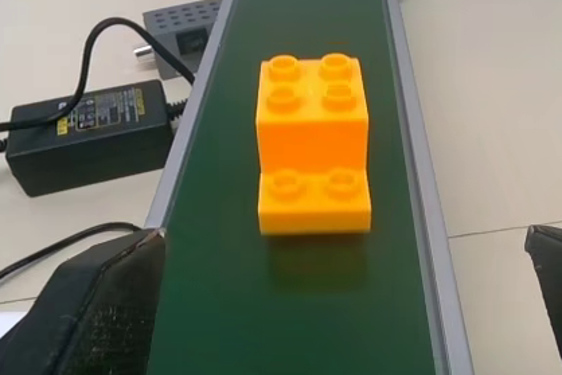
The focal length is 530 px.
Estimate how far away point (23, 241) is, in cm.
28.0
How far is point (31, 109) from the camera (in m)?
0.317
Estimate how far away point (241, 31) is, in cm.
27.2
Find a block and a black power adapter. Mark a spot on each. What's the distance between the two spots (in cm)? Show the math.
Block: at (312, 141), depth ≈ 15.2 cm
Black power adapter: at (92, 135), depth ≈ 29.4 cm
Offset across the image ≈ 12.2 cm
Depth offset = 29.4 - 15.2 = 14.2 cm
Total distance = sqrt(offset across the image^2 + depth offset^2) = sqrt(12.2^2 + 14.2^2) = 18.7 cm
